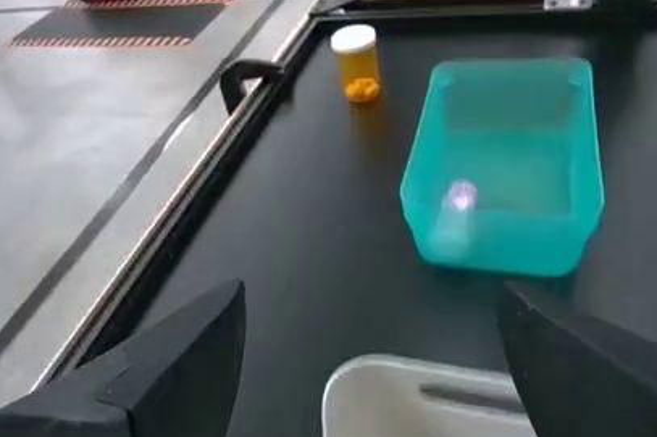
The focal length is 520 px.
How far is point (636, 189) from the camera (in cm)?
39.9
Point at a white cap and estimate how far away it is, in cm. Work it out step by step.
Position in the image: (352, 39)
Edge pixels: (331, 39), (375, 39)
Size in the image = 375 - 331 = 44 px
Real size ≈ 4.4 cm
Depth = focal length × real size / size in the image = 520 × 4.4 / 44 = 52.0 cm
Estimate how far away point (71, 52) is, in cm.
305.0
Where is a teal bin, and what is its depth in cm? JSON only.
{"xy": [507, 141], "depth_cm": 46.3}
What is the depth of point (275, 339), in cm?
36.5
